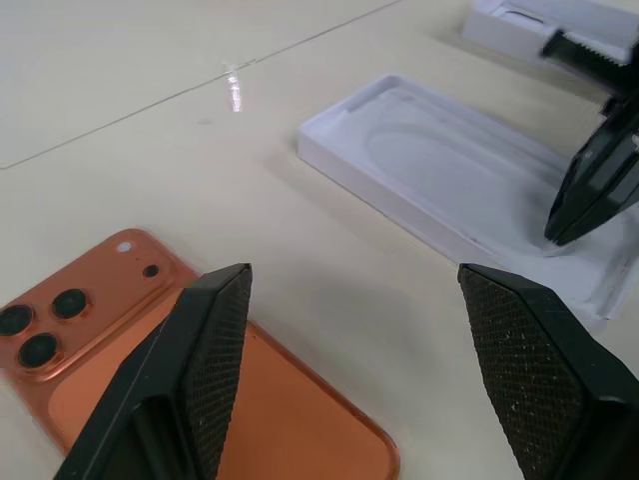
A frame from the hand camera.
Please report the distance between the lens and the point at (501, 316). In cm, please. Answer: 8.1 centimetres
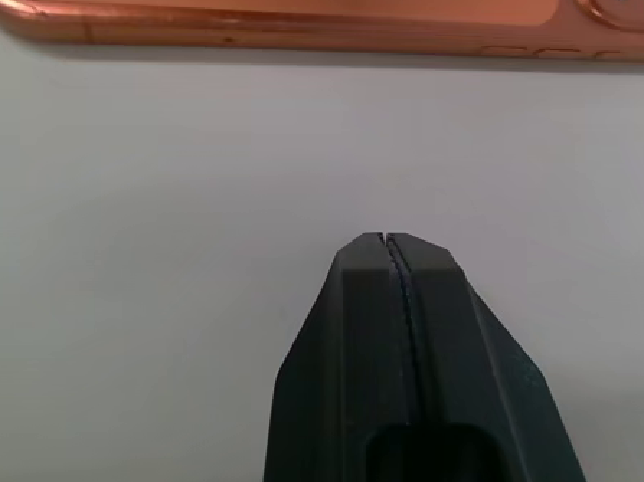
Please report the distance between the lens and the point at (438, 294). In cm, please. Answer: 7.0 centimetres
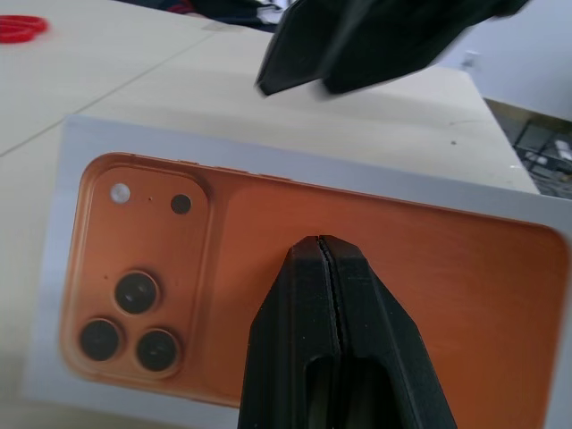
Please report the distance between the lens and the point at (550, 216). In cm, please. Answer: 10.4 centimetres
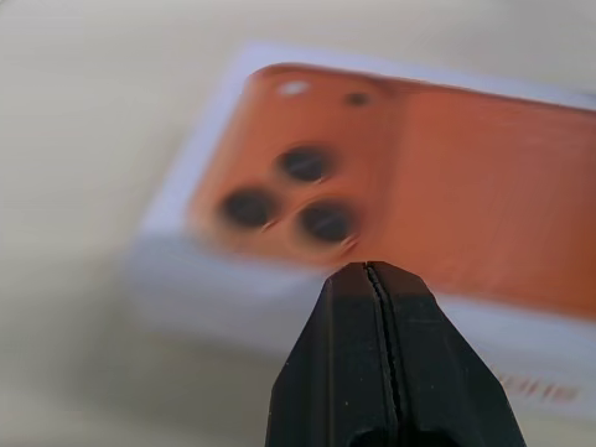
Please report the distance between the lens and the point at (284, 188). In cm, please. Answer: 11.6 centimetres
